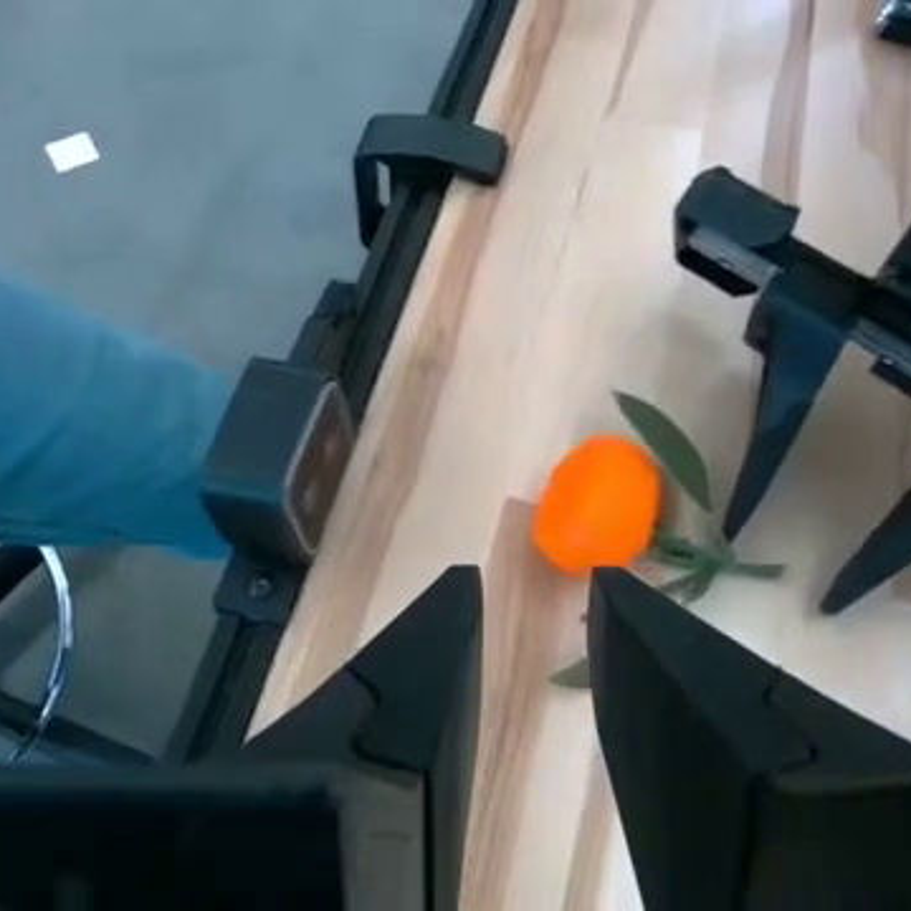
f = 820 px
To be horizontally centred in the wrist-camera photo, does the orange seen at (595,517) need to move right or left?
=> Left.
Is the width of the orange seen at (595,517) shorter than 0.7 in? Write 1 for yes and 0 for no.
=> 0
